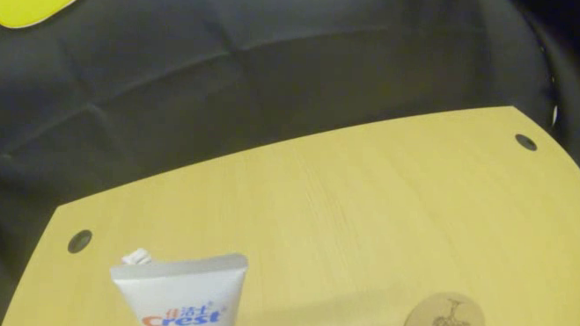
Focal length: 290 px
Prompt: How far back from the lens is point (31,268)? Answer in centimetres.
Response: 34.3cm.

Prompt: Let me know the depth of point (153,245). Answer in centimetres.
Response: The depth is 35.3cm.

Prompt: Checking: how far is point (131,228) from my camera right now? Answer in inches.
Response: Estimated at 15.5in.

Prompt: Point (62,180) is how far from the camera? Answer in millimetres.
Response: About 566mm.

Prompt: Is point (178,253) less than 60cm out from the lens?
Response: Yep

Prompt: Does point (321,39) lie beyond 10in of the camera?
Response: Yep

